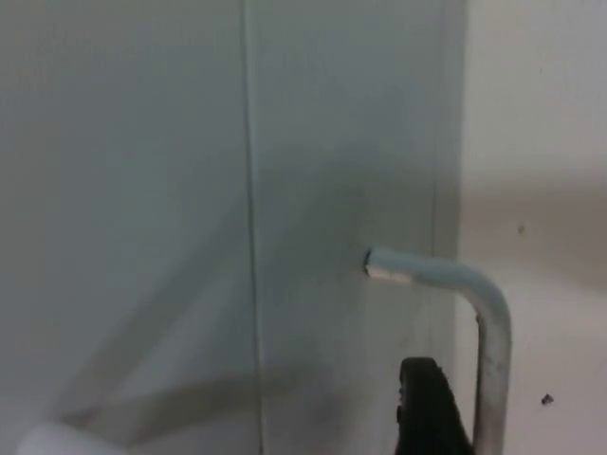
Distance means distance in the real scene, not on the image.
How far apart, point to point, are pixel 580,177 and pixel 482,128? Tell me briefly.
Roughly 2.8 cm in a straight line.
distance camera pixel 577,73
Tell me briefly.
14.3 cm, roughly.
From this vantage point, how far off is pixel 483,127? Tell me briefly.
Around 15.8 cm.
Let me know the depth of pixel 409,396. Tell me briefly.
About 9.9 cm.
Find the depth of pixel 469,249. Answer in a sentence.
That's 16.7 cm.
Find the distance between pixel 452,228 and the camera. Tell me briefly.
Maybe 16.2 cm.
